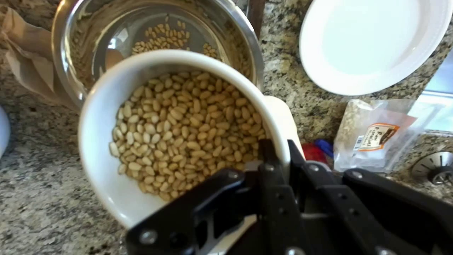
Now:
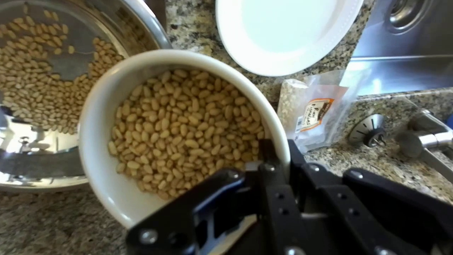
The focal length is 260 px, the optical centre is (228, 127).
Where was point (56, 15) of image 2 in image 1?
[184, 25]
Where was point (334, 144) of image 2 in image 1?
[394, 173]
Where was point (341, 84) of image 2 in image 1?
[409, 113]
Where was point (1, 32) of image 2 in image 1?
[148, 32]
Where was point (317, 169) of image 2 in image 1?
on the gripper
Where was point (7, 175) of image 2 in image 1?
hidden
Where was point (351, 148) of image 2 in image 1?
[413, 182]
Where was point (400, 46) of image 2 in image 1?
out of view
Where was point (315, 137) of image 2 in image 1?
[374, 161]
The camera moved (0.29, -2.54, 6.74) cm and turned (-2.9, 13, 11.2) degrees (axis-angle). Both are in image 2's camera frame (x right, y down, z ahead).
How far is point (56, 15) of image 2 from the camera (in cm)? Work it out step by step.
In image 1: (184, 25)
Lens distortion: small
Corrected for the turn = (184, 25) rotated by (2.9, -13, -11.2) degrees = (95, 19)
Shift in x = 95 − 56 = 39 px
Pixels from centre = 95 − 228 = -133 px
Depth = (focal length × move right − pixels from centre × move ahead) ÷ shift = (260 × 0.29 − (-133) × 6.74) ÷ 39 = (75.4 − (-896.42)) ÷ 39 = 971.82 ÷ 39 = 24.9 cm
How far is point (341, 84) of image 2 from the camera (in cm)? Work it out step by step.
In image 1: (409, 113)
Lens distortion: small
Corrected for the turn = (409, 113) rotated by (2.9, -13, -11.2) degrees = (327, 76)
Shift in x = 327 − 341 = -14 px
Pixels from centre = 327 − 228 = 99 px
Depth = (focal length × move right − pixels from centre × move ahead) ÷ shift = (260 × 0.29 − 99 × 6.74) ÷ (-14) = (75.4 − 667.26) ÷ (-14) = -591.86 ÷ (-14) = 42.3 cm
